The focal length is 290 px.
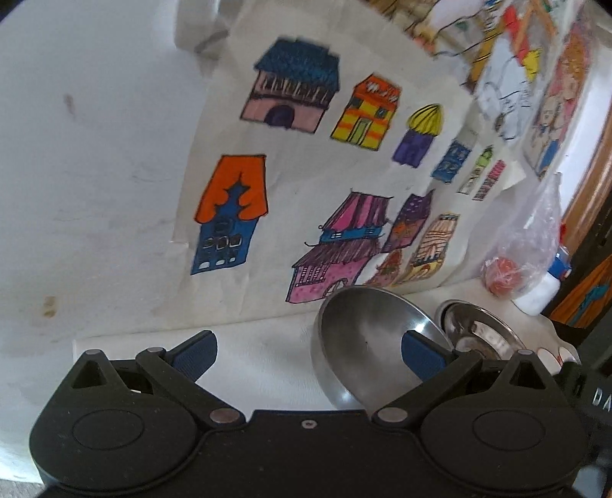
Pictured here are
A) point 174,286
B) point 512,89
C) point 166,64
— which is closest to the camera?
point 166,64

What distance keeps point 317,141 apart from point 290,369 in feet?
0.518

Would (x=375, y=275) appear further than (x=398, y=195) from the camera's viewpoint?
Yes

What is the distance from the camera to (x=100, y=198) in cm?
10.8

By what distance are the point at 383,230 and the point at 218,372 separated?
0.168m

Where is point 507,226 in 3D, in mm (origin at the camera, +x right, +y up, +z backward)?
(365, 70, -430)

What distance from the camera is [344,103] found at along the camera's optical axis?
0.140 meters

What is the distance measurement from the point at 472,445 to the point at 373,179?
0.583ft

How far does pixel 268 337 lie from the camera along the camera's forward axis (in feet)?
0.721

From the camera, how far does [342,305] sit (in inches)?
8.62

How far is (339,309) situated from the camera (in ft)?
0.707

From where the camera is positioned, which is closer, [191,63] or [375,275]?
[191,63]

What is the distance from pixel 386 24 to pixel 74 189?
0.599 ft

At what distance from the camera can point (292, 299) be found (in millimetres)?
239

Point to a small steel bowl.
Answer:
(363,341)

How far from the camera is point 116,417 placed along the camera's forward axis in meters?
0.048

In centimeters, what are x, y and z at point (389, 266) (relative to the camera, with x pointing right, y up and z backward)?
(8.1, -0.2, -27.8)

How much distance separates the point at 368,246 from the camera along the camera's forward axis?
238mm
